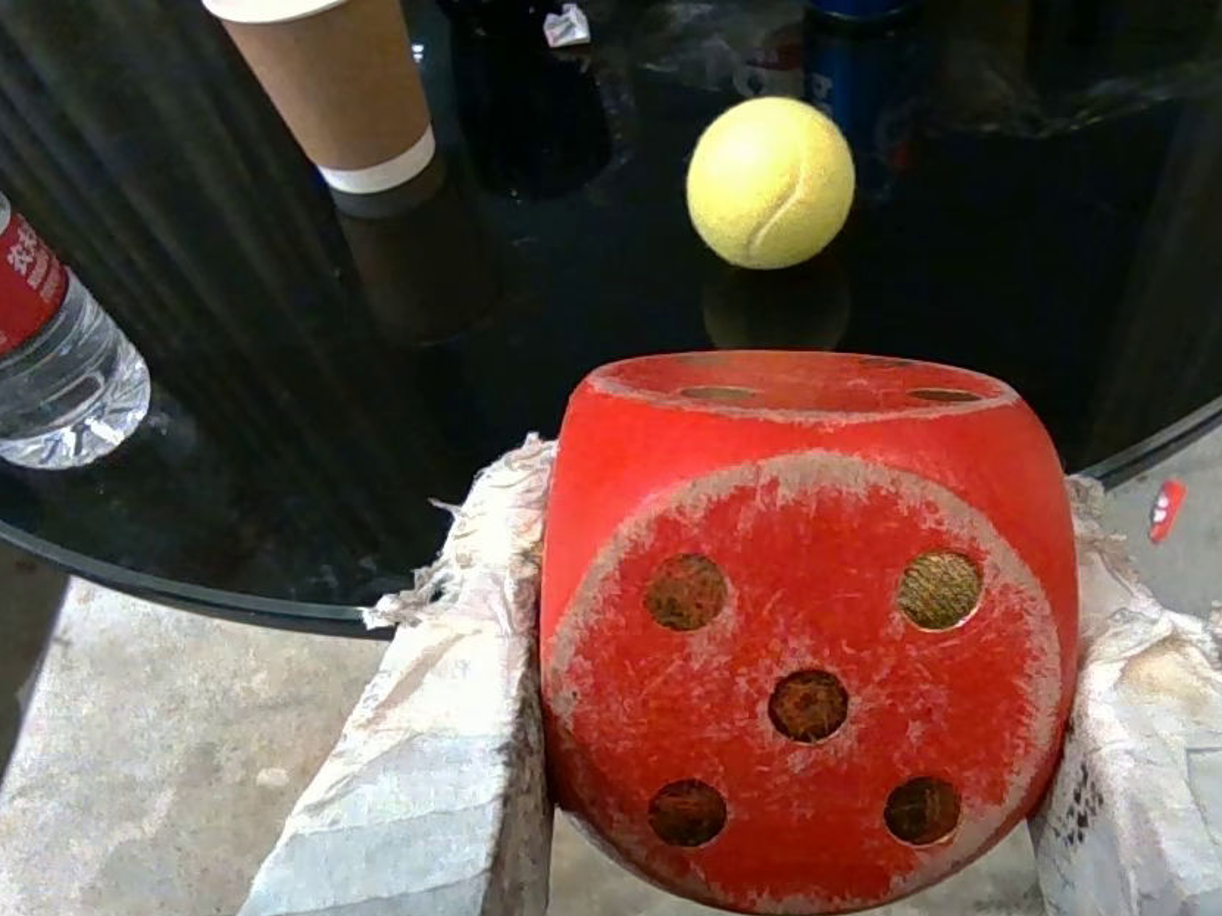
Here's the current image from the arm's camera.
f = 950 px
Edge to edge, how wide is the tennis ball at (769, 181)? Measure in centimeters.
Approximately 6.4 centimeters.
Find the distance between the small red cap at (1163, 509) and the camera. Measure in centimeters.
Looks like 79.1 centimeters.
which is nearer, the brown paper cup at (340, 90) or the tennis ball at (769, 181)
The tennis ball is closer to the camera.
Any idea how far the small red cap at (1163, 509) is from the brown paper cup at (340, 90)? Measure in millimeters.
Around 689 millimeters, point to point.
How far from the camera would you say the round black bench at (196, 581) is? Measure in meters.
It's roughly 0.340 meters from the lens.
